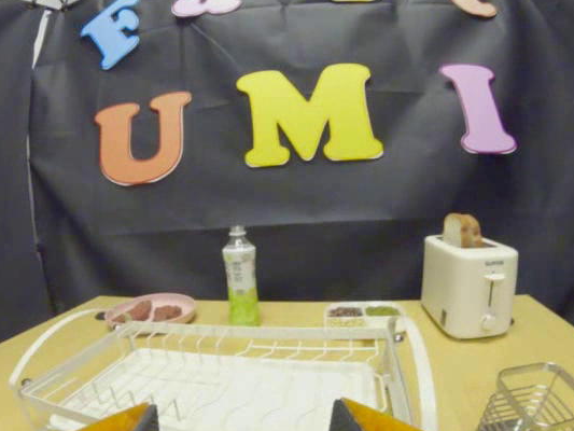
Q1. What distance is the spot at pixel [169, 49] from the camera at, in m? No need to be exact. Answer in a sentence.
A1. Looking through the camera, the spot at pixel [169, 49] is about 0.94 metres away.

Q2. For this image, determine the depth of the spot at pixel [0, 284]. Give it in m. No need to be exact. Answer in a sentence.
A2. Looking through the camera, the spot at pixel [0, 284] is about 0.77 metres away.

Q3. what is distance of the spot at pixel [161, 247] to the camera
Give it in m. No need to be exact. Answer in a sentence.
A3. The depth of the spot at pixel [161, 247] is 0.95 metres.

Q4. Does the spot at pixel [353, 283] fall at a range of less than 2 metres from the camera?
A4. yes

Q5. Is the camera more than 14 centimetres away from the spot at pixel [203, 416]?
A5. yes

